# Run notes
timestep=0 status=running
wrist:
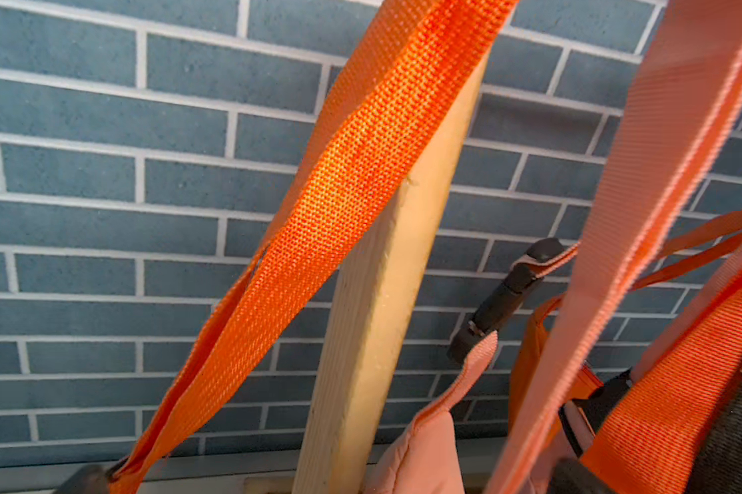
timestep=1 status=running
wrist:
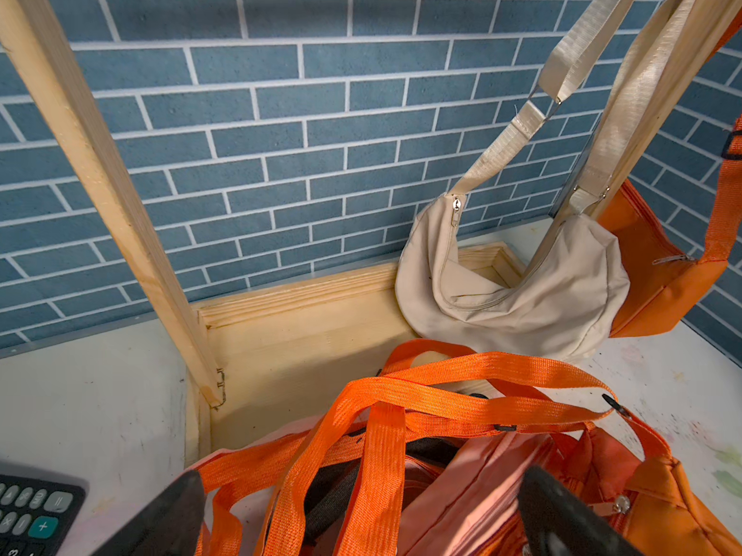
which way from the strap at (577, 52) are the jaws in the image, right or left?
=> left
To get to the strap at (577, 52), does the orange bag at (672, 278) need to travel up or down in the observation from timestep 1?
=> up
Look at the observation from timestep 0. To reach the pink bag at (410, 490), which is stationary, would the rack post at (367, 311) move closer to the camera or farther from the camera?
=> farther
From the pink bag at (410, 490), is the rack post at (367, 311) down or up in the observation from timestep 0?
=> up
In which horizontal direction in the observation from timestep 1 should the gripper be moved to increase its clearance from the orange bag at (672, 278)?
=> left
